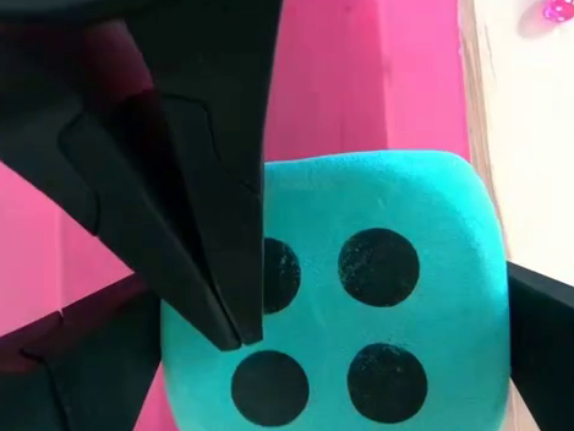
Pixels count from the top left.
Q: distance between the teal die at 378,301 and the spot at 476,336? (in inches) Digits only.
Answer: 0.8
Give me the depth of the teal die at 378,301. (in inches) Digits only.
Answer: 3.3
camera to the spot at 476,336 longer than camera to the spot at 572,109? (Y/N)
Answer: N
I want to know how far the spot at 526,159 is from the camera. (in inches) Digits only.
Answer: 8.0
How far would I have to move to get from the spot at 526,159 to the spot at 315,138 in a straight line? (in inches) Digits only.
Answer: 4.4
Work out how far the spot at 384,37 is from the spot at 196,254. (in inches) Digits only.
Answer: 7.2
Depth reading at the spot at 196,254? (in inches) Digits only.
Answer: 2.9
